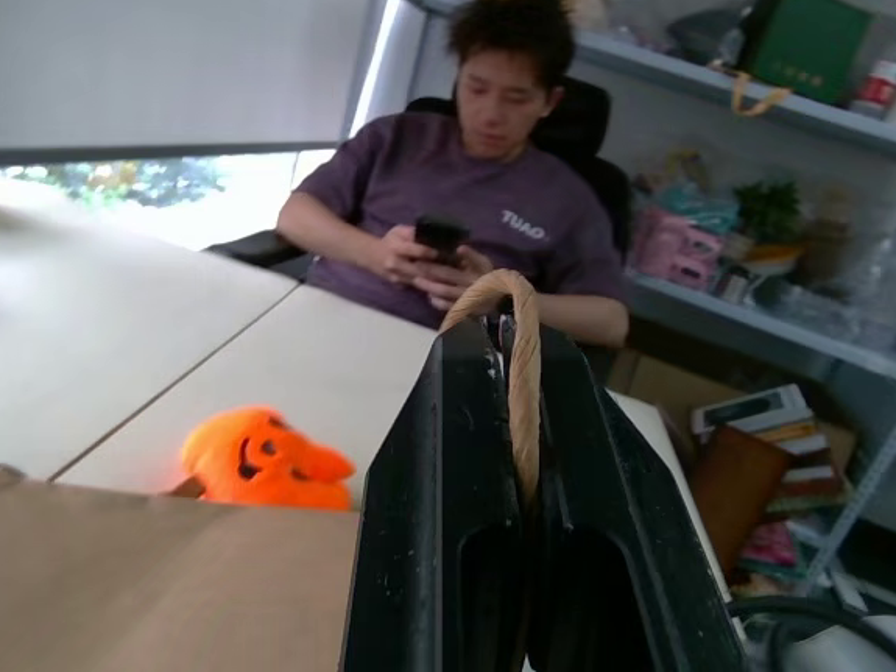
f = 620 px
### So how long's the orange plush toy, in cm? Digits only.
9.4

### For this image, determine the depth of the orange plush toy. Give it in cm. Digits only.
30.7

